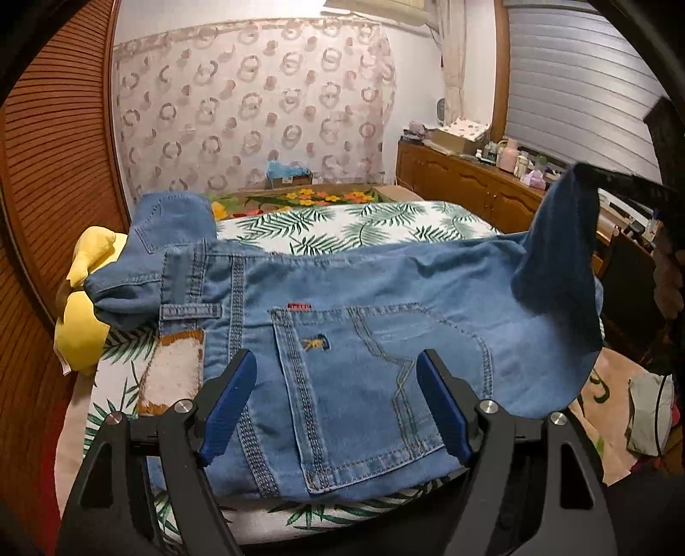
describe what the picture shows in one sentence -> A gripper with two blue-padded fingers is in front of a blue denim garment spread out on a leaf-print sheet, with a patterned curtain and wooden cabinets in the background.
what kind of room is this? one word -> Bedroom
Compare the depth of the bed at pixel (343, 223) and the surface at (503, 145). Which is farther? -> the surface at (503, 145)
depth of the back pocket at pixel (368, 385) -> 6.9 in
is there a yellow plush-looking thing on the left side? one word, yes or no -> Yes
